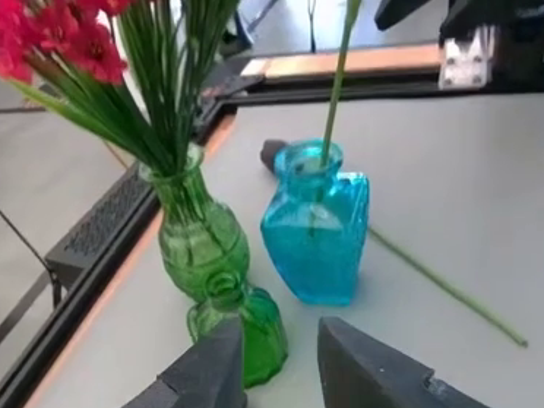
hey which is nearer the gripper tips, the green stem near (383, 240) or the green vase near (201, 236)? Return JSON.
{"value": "green vase"}
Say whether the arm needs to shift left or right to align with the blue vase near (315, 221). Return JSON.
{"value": "right"}
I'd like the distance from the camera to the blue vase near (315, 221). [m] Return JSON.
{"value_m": 0.328}
